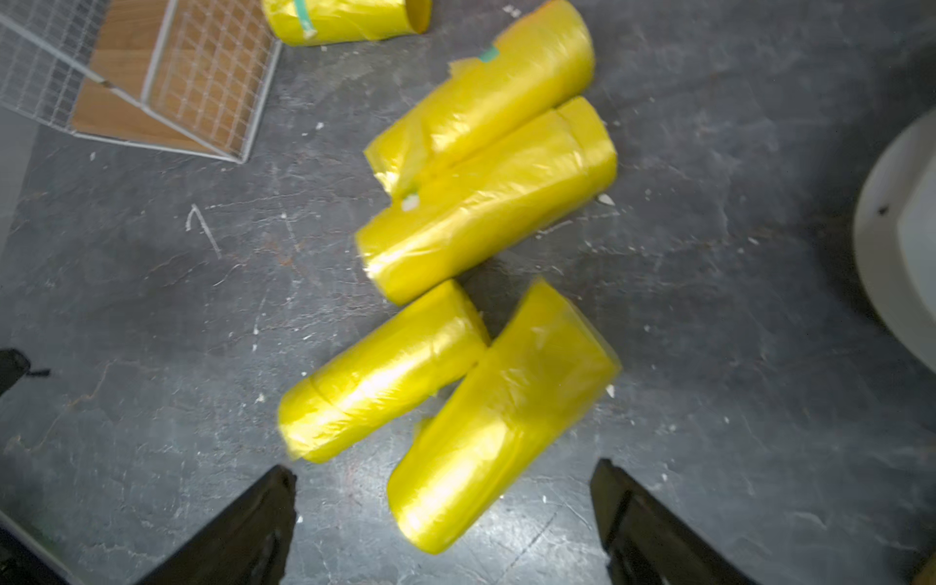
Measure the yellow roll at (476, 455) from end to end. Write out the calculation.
Physical size ≈ 13.0 cm
Edge pixels: (411, 541), (584, 317)
Size in pixels = √((584 - 411)² + (541 - 317)²) = 283 px
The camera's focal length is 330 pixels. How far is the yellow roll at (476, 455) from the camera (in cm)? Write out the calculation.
Depth = focal length × physical size / size in pixels = 330 × 13.0 / 283 = 15.2 cm
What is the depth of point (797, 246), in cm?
16.7
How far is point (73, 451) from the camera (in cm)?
32.9
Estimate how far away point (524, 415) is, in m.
0.152
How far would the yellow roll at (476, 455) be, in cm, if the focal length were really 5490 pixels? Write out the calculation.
Depth = focal length × physical size / size in pixels = 5490 × 13.0 / 283 = 252.2 cm
